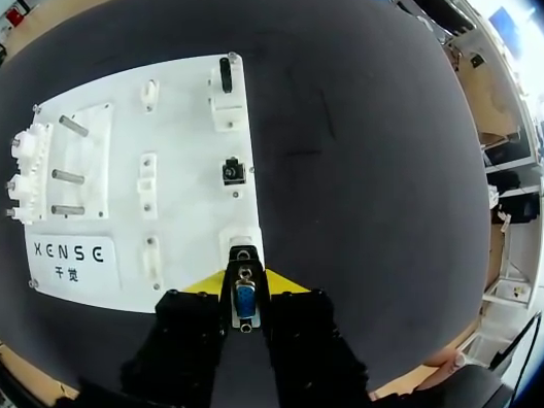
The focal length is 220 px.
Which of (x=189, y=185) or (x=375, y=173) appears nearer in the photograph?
(x=189, y=185)

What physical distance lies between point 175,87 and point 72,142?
12.8 centimetres

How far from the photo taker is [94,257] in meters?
0.153

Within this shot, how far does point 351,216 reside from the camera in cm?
20.8

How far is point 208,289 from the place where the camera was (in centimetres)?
8.6

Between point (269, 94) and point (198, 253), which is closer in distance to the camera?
point (198, 253)

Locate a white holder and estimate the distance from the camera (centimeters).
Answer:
(230, 115), 17.2 centimeters

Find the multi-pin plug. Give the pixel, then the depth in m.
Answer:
(243, 304), 0.093 m

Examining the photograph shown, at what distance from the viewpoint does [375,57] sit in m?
0.230

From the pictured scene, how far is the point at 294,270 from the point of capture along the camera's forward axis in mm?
196

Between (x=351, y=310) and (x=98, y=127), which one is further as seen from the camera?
(x=351, y=310)

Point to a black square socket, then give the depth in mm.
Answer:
(233, 171), 162 mm

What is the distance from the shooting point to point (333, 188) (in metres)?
0.206

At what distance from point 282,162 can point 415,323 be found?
0.285 metres

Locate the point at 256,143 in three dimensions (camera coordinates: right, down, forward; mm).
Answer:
(-14, -55, 195)

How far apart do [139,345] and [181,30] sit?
0.369 metres

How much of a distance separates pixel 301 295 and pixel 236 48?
0.245m

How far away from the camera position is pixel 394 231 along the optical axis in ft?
0.713

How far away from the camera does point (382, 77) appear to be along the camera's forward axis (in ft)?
0.751

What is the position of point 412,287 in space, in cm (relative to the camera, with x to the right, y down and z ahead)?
(18.1, 10.8, 22.2)

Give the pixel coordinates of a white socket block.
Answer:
[241,244]
